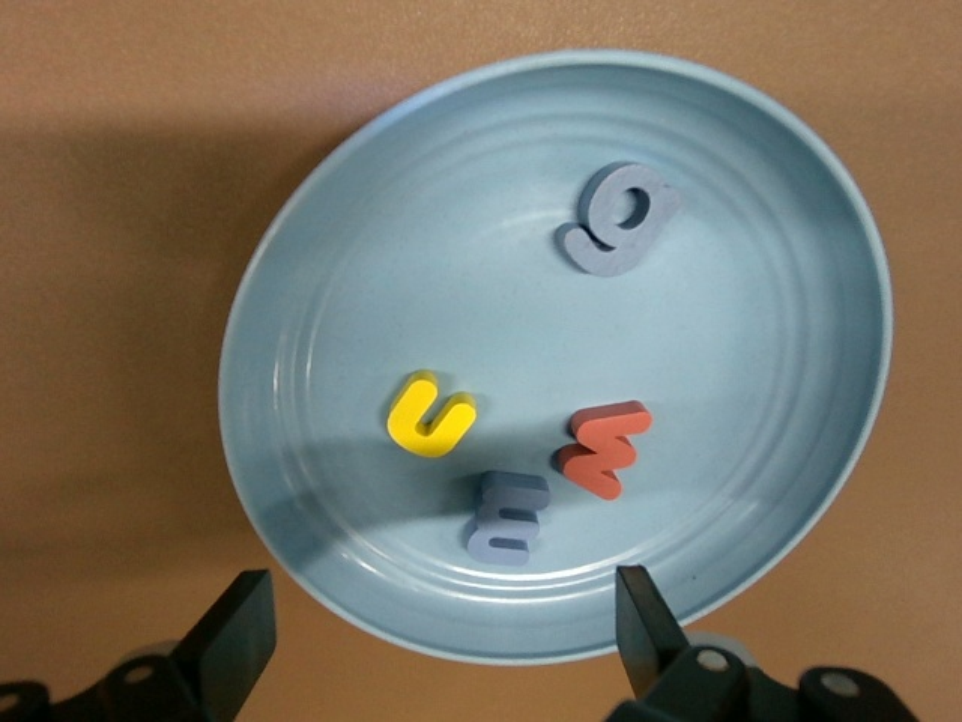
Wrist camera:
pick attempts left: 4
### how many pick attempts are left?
4 attempts

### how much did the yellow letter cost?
i can't tell its price from a photo.

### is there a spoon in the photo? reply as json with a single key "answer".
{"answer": "no"}

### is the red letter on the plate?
yes, it is

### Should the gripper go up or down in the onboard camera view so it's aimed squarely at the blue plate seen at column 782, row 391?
up

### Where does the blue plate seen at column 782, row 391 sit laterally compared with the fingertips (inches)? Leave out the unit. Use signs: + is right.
4.4

